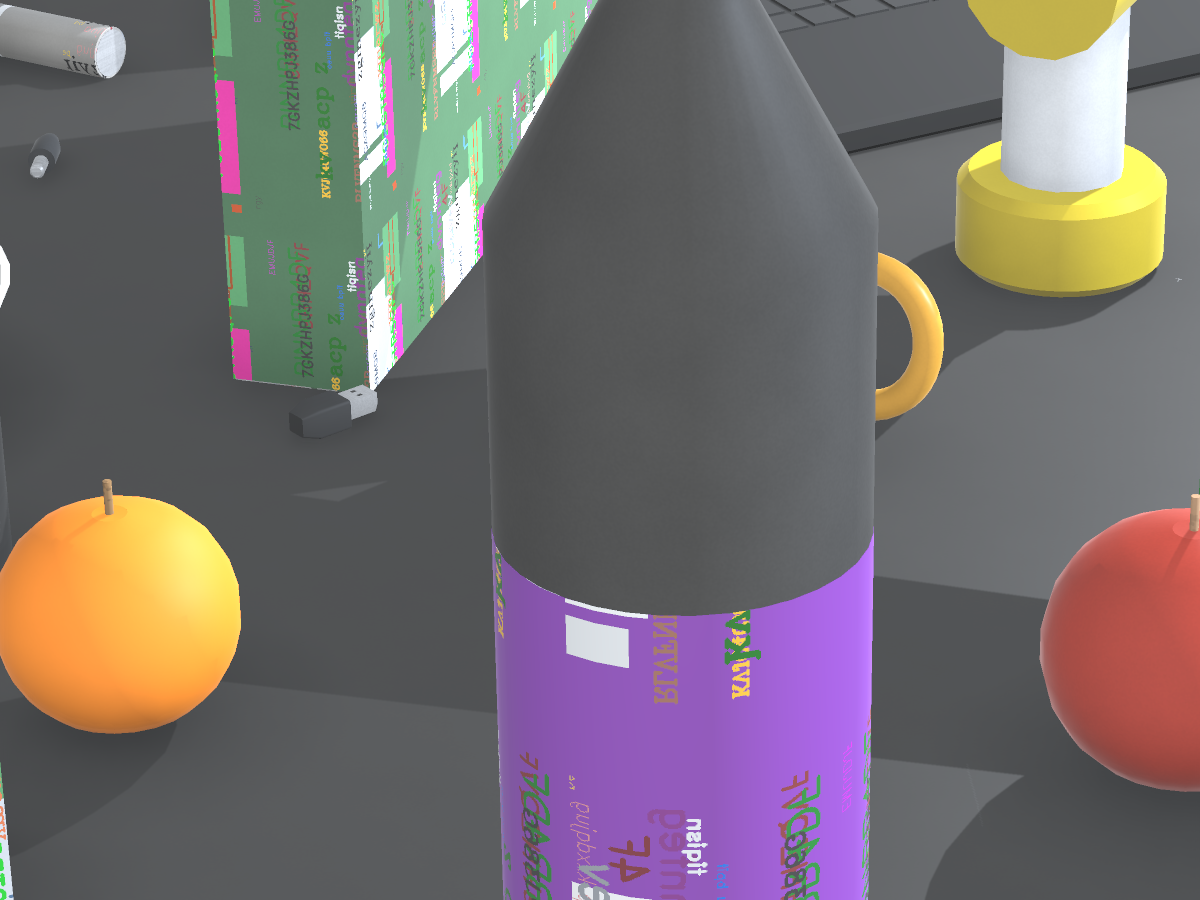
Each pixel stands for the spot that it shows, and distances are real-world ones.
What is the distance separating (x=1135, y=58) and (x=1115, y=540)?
1.709 feet

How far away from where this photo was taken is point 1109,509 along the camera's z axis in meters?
1.26

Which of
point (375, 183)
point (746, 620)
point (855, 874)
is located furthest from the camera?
point (375, 183)

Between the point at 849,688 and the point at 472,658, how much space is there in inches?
11.13

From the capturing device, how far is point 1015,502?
4.168 ft

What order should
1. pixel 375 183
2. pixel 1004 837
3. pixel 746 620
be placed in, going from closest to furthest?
pixel 746 620 → pixel 1004 837 → pixel 375 183

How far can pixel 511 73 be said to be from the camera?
145.7 centimetres

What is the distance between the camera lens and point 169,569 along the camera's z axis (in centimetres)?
112.1

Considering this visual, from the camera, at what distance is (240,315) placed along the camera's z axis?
134.8 centimetres

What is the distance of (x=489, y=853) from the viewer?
1.09m

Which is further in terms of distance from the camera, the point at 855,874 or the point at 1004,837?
the point at 1004,837

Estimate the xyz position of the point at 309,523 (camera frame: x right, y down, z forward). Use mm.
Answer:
(-91, 23, 1266)

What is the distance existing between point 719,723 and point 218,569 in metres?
0.27

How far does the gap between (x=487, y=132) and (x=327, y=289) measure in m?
0.13

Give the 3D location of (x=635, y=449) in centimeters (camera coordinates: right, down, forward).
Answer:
(0.8, 0.0, 87.1)

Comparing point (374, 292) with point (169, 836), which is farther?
point (374, 292)

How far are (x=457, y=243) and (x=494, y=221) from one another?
0.54m

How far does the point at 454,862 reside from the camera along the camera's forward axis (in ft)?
3.57

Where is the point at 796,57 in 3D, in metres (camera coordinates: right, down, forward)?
(0.078, -0.155, 1.589)

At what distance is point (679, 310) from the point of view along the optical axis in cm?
85.5

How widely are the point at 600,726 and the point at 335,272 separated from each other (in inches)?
17.70

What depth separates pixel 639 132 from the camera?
855mm

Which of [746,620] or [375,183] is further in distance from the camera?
[375,183]
